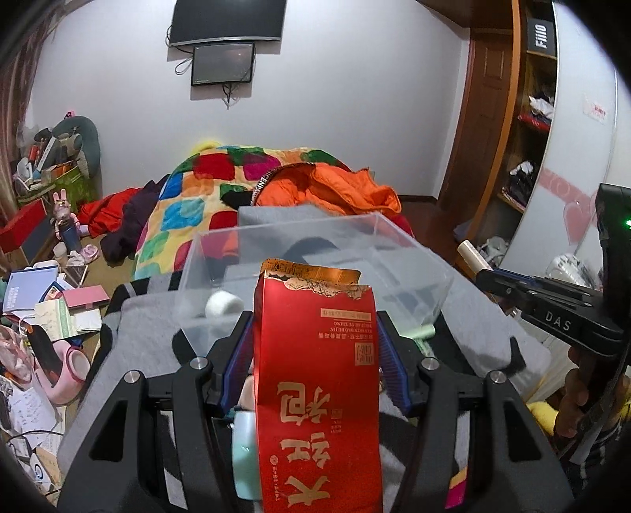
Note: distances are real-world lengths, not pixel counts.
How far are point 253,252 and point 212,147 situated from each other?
152.7cm

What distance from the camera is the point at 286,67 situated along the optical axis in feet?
4.238

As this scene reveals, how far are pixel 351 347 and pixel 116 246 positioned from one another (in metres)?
0.895

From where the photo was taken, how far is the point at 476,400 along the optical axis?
0.181 feet

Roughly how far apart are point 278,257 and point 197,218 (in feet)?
1.309

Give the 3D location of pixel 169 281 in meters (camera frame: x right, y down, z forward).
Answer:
(-0.213, 0.039, 0.306)

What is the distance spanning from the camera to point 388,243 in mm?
328

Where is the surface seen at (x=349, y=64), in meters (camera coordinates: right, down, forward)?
(0.252, -1.413, 1.384)

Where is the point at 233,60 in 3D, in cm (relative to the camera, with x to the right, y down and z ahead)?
(-51.9, -122.7, 109.8)

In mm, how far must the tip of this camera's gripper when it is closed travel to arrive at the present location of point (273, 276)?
42

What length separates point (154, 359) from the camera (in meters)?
0.192

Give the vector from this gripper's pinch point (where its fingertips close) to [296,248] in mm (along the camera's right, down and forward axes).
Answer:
(-26, -43, 202)

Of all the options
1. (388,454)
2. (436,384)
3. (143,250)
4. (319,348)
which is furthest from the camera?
(143,250)

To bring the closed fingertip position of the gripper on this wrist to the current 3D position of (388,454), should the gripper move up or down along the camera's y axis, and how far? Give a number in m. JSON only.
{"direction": "down", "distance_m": 0.121}

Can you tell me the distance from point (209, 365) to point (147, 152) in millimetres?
1865

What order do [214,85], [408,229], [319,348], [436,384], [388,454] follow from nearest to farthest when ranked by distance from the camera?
[436,384]
[319,348]
[388,454]
[408,229]
[214,85]

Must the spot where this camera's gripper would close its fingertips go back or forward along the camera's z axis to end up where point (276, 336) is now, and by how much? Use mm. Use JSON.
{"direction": "back", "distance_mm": 41}

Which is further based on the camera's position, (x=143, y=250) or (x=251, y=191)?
(x=251, y=191)

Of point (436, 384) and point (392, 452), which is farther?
point (392, 452)

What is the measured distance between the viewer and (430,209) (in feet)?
7.483

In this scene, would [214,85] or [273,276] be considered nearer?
[273,276]

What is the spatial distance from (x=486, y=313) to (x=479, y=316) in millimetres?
19

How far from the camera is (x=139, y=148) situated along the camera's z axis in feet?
4.134

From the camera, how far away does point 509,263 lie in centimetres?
107.2

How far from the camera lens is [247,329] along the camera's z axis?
0.315 ft

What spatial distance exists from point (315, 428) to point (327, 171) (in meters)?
0.568

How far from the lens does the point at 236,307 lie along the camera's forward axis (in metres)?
0.241
